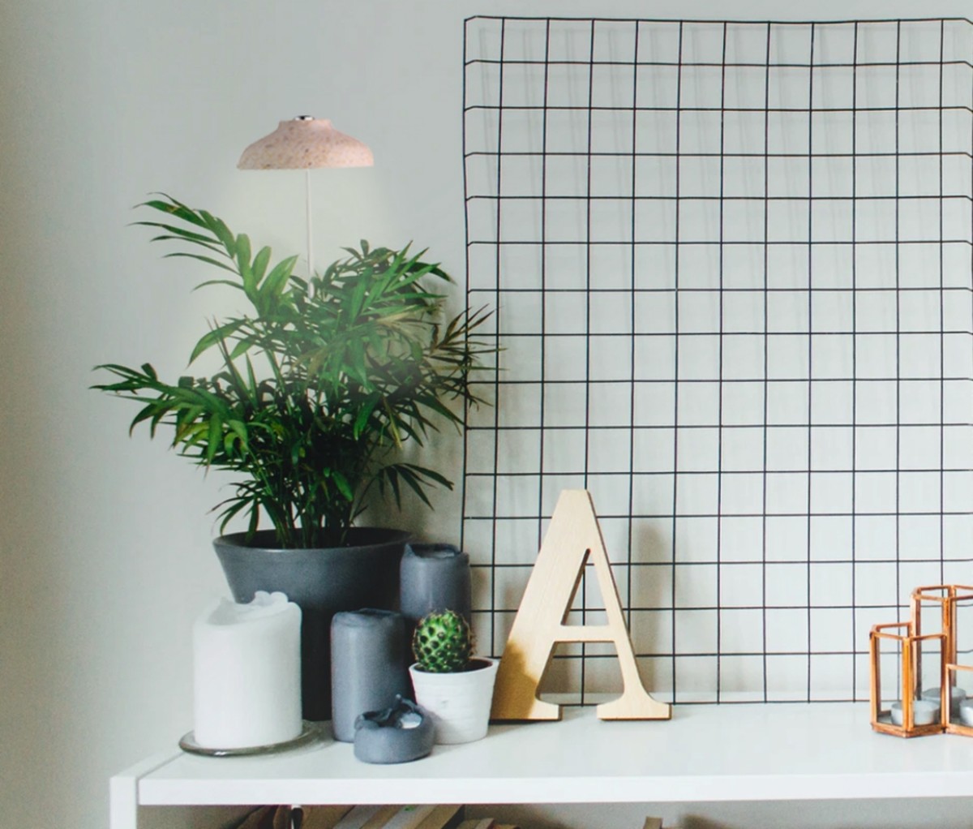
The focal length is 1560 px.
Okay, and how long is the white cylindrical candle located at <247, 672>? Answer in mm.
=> 129 mm
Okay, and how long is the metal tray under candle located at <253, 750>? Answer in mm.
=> 116 mm
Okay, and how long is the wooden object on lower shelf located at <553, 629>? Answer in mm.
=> 206 mm
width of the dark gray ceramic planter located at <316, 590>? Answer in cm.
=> 17.3 cm
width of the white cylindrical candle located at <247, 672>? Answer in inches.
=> 3.5 in
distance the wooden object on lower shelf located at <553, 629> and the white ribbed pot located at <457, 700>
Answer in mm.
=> 119 mm
